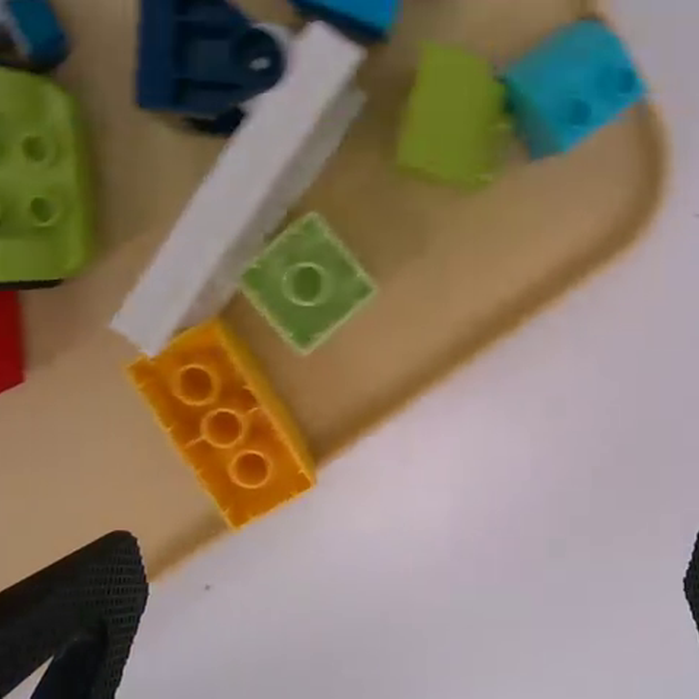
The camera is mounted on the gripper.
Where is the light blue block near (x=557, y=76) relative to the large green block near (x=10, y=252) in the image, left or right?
Right
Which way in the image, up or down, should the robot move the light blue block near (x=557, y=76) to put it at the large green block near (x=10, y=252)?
Down
